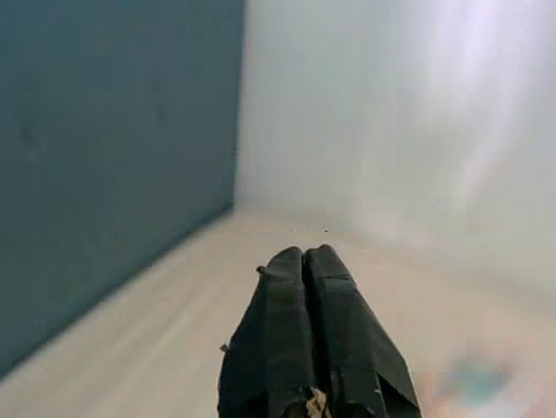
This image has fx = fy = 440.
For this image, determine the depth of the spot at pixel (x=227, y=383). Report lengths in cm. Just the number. 6.9
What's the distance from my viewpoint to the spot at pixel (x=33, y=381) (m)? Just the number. 0.536
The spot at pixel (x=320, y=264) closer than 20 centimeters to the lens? Yes.
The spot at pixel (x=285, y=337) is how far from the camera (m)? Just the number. 0.072
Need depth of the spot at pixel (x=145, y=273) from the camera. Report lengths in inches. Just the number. 28.6
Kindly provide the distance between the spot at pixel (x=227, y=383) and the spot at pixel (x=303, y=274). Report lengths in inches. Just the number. 1.2
